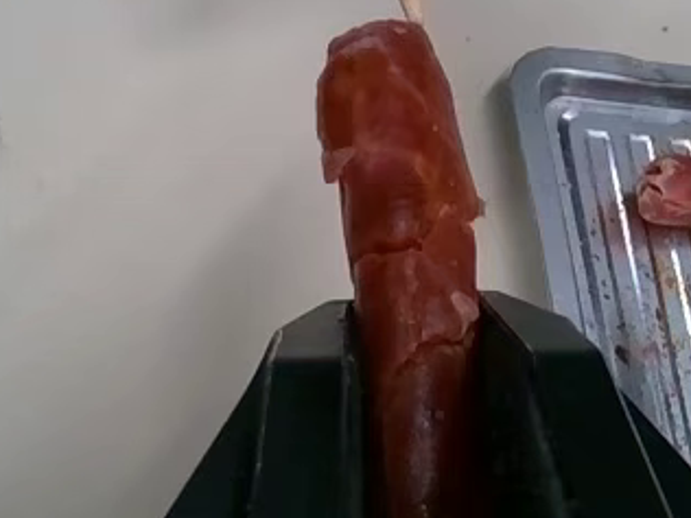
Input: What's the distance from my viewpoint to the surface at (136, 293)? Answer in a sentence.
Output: The surface at (136, 293) sits about 20.0 cm away.
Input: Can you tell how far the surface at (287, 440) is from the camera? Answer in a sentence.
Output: I'd estimate 6.8 cm.
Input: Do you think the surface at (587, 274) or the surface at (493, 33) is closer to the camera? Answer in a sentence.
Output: The surface at (587, 274) is closer to the camera.
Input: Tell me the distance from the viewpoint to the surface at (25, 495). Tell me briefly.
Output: Depth: 17.3 cm.
